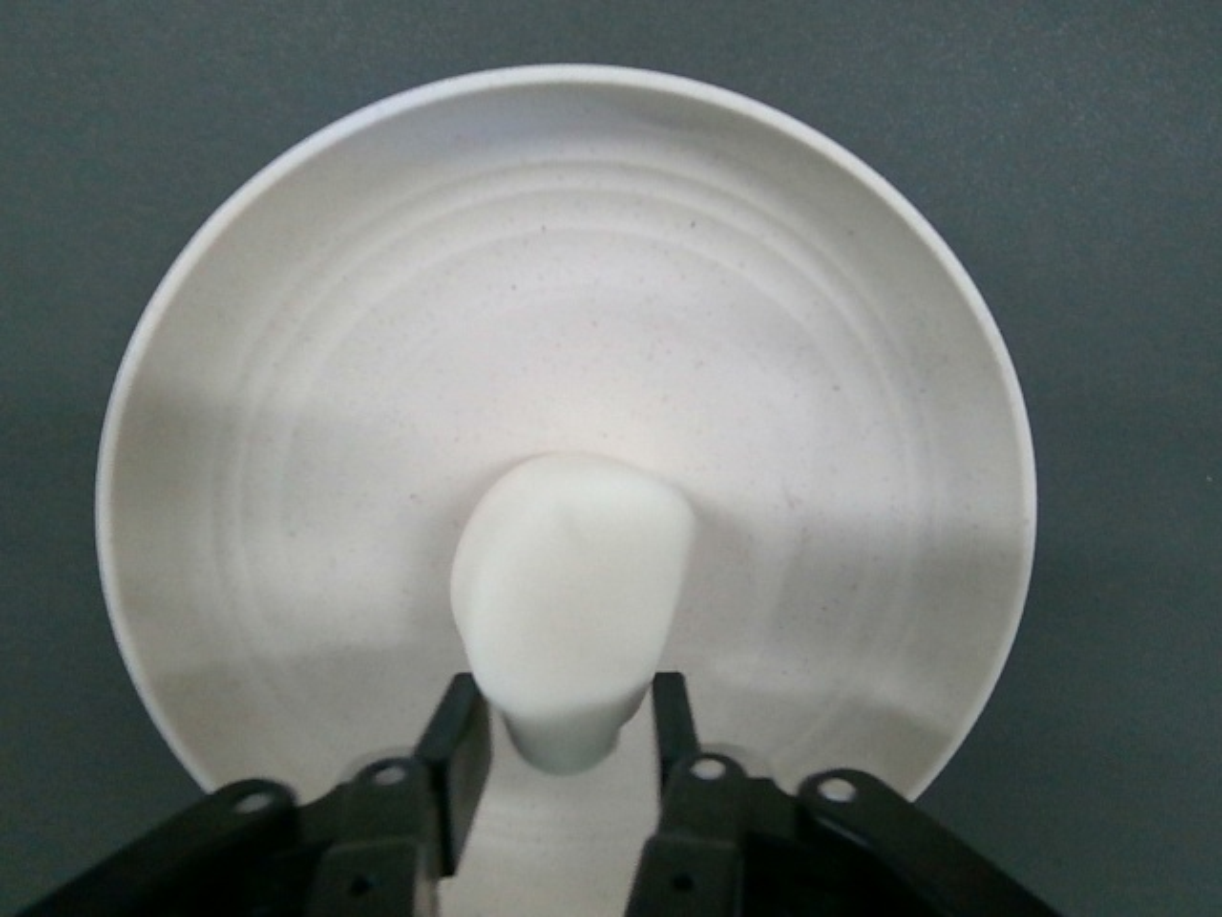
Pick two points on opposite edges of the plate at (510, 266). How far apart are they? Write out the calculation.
True size: about 18.9 cm
Edge pixels: (103, 432), (1027, 429)
Apparent size = sqrt((1027 - 103)^2 + (432 - 429)^2) = 924 px
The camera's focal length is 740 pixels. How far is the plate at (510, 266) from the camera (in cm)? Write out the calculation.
Depth = focal length * true size / apparent size = 740 * 18.9 / 924 = 15.1 cm
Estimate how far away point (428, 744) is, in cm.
13.1
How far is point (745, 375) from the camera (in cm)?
16.9
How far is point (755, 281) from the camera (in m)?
0.162
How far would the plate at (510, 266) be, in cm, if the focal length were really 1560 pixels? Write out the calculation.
Depth = focal length * true size / apparent size = 1560 * 18.9 / 924 = 31.9 cm
